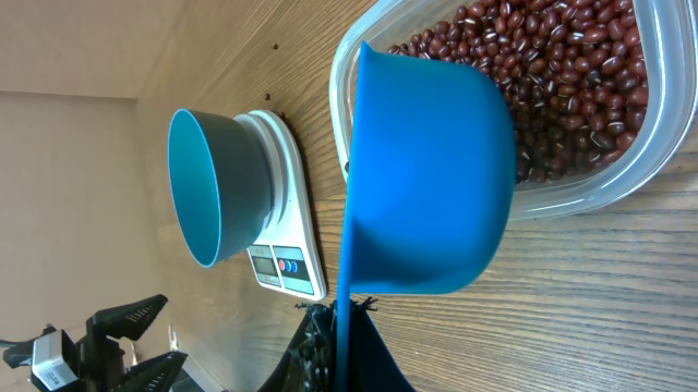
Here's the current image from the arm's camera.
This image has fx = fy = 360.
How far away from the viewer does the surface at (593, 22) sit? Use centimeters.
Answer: ~13.6 centimeters.
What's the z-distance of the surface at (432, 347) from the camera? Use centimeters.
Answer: ~28.0 centimeters.
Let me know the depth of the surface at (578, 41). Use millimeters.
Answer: ~141 millimeters.
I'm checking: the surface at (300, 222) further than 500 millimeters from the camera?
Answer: No.
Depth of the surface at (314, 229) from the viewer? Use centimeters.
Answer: ~38.6 centimeters.
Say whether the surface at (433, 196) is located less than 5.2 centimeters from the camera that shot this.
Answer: No.
